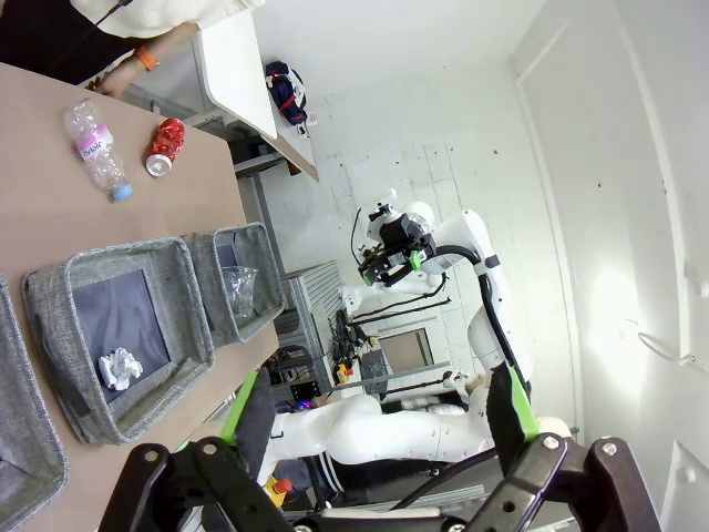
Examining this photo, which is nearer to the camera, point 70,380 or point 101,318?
point 70,380

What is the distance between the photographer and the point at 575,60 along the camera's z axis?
7.083 feet

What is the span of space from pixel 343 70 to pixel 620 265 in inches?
97.80

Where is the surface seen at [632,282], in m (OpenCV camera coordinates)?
(1.820, 0.054, 2.242)

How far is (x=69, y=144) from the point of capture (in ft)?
1.50

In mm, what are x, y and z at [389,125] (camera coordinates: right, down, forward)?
(267, -1267, 3281)

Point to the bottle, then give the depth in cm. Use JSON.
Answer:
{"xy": [95, 155], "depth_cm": 47.7}

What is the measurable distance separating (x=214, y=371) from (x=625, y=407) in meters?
3.04

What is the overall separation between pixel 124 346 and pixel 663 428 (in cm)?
287.3

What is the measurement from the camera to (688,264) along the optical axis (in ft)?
5.24

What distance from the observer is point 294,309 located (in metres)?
2.08

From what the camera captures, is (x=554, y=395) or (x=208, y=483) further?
(x=554, y=395)

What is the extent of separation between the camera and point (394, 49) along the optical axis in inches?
103.59

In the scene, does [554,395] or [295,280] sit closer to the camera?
[295,280]

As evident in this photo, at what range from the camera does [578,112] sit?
2384mm

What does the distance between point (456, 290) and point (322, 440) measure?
2.71 meters

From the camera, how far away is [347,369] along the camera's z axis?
2.27 metres

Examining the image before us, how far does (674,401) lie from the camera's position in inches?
71.43
